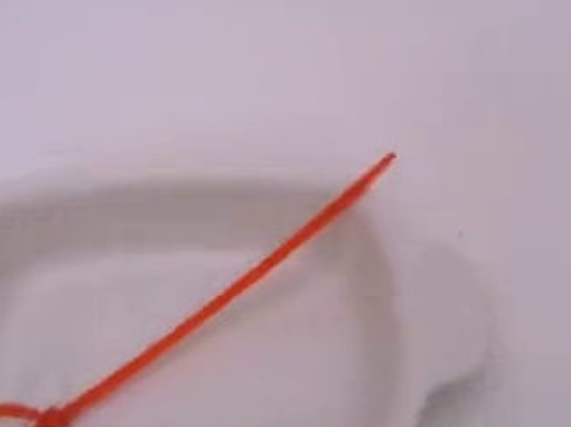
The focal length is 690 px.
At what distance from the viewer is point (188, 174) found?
0.963 feet

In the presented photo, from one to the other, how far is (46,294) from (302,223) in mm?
116

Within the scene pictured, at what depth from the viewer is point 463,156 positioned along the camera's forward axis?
0.34 metres

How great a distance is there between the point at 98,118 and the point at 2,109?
2.14 inches

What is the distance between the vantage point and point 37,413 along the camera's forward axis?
0.869 feet

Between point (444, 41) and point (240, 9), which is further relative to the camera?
point (240, 9)

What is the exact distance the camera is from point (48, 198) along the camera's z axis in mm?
293

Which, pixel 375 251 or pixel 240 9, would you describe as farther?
pixel 240 9

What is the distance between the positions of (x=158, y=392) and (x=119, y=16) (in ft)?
0.81

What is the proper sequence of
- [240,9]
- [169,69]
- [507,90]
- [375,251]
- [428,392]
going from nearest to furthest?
[428,392] → [375,251] → [507,90] → [169,69] → [240,9]

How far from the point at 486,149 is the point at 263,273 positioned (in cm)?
13.3

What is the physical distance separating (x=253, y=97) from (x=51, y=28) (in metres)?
0.14

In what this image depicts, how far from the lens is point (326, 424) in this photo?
0.26 metres

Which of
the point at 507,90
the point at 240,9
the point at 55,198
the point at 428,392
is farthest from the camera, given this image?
the point at 240,9

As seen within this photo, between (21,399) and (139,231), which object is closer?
(21,399)

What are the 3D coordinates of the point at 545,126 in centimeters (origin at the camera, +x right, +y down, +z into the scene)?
(13.3, -4.4, 34.7)

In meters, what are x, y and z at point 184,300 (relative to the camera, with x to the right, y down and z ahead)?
(-0.043, 0.037, 0.296)

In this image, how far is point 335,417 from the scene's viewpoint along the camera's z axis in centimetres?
25.7

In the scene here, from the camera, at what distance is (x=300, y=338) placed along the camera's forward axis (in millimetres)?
280

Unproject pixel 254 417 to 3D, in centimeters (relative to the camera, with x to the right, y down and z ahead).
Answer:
(-1.2, 7.8, 26.1)

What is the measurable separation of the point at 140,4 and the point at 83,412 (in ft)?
0.86

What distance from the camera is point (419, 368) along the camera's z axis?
0.745 feet

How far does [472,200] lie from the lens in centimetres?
32.1
